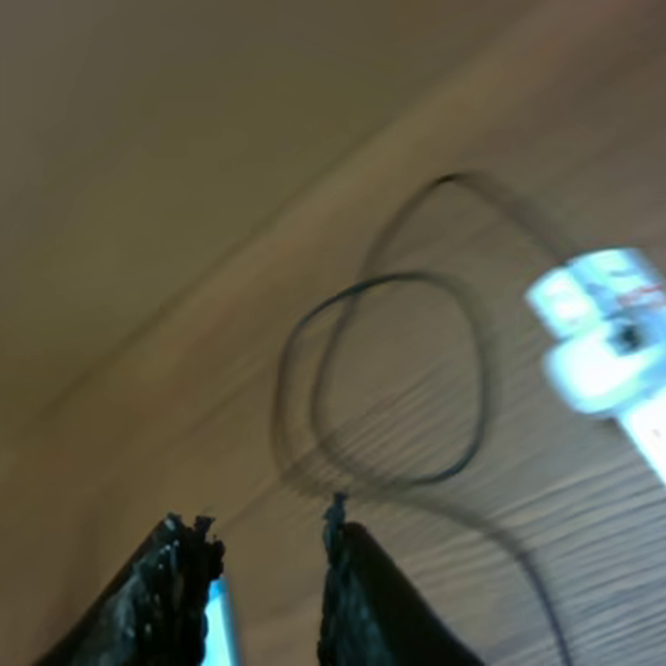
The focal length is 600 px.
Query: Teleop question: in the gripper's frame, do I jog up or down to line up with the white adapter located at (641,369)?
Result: down
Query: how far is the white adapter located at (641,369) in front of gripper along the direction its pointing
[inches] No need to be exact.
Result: about 9 inches
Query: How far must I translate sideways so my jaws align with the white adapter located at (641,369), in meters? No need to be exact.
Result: 0.21 meters to the right
